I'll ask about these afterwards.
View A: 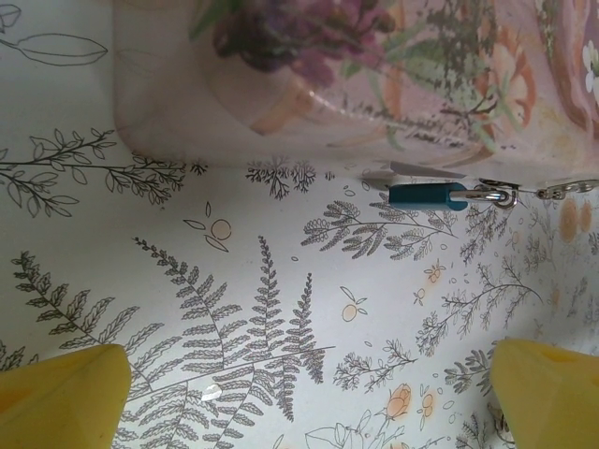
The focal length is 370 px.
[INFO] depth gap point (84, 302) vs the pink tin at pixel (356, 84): 6.0 cm.
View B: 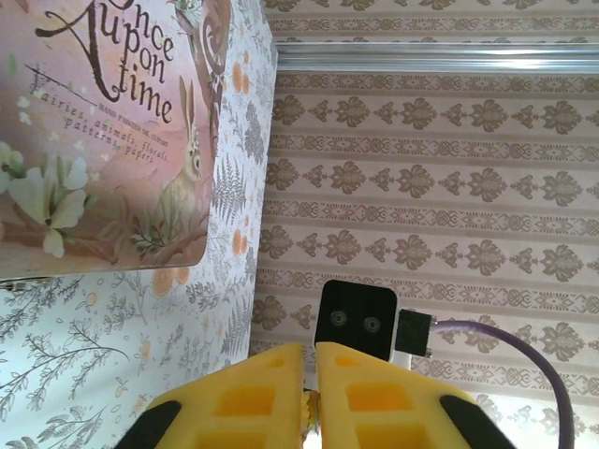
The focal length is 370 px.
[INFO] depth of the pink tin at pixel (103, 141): 12.9 cm.
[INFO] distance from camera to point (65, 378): 22.9 cm.
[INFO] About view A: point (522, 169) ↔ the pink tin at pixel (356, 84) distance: 5.8 cm.
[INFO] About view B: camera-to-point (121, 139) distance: 13.8 cm.
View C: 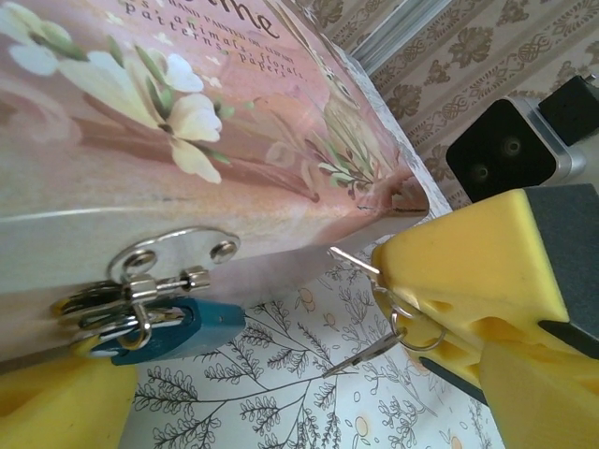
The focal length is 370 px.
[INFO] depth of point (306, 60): 13.1 cm.
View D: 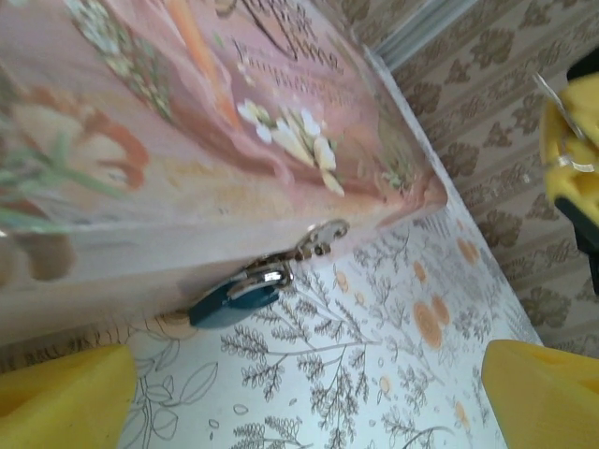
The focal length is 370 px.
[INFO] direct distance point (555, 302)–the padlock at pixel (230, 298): 61.9 cm.
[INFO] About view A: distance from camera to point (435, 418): 21.1 cm.
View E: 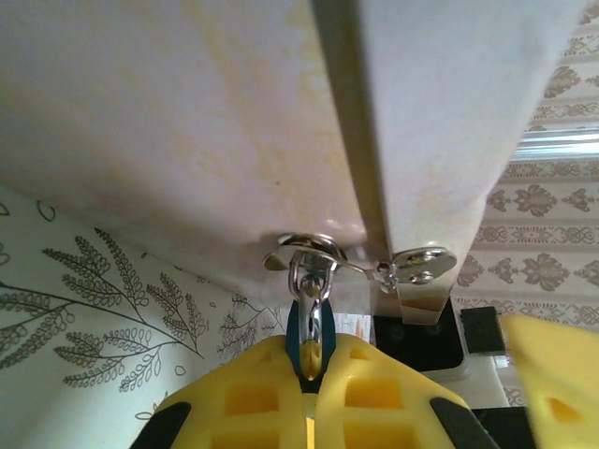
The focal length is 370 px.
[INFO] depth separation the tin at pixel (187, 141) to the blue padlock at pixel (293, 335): 2.9 cm.
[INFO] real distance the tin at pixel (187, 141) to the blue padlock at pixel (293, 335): 4.9 cm.
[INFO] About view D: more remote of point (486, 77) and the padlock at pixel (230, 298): Point (486, 77).
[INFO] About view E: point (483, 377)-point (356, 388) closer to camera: Point (356, 388).
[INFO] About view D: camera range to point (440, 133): 67.6 cm.
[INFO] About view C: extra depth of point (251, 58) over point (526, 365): 2.1 cm.
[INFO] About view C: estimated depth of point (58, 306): 6.0 cm.
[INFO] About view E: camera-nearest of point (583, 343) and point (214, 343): Point (583, 343).
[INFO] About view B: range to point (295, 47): 75.5 cm.
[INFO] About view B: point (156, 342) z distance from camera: 34.0 cm.
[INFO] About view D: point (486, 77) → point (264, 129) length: 67.1 cm.
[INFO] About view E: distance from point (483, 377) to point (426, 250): 12.3 cm.
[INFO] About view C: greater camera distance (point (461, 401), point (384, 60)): Point (384, 60).
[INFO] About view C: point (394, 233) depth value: 14.1 cm.
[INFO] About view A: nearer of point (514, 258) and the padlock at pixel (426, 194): The padlock at pixel (426, 194).
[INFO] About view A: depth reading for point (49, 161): 9.7 cm.
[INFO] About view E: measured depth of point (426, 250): 7.6 cm.
